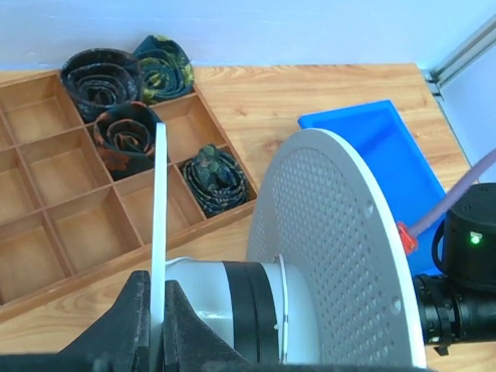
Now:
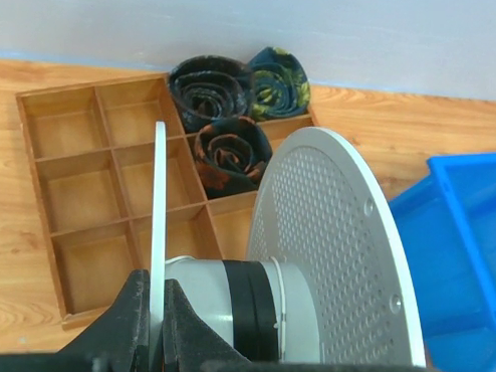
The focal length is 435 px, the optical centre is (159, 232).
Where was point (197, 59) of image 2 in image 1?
[85, 53]
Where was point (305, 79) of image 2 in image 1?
[188, 61]
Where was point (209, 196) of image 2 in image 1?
[114, 178]
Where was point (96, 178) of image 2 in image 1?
[7, 176]
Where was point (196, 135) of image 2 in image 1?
[94, 123]
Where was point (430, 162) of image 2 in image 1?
[300, 120]
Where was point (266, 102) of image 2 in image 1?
[156, 86]
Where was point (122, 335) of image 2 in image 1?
on the gripper
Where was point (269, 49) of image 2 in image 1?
[151, 37]
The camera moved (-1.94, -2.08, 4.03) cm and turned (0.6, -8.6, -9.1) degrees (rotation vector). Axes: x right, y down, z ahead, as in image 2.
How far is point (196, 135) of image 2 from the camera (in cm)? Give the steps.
Match in image 1: (94, 123)
Lens distortion: small
With the camera's turn undone = (94, 123) rotated by (-0.6, 8.6, 9.1) degrees = (177, 125)
Disparity in x = 177 − 196 = -19 px
Pixels from centre = 177 − 159 = 18 px
Depth = (focal length × move right − pixels from centre × move ahead) ÷ disparity = (435 × (-1.94) − 18 × 4.03) ÷ (-19) = (-843.9 − 72.54) ÷ (-19) = -916.44 ÷ (-19) = 48.2 cm
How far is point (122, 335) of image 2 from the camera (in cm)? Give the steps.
Match in image 1: it moves with the camera, so can't triangulate
Depth ≈ 9.2 cm
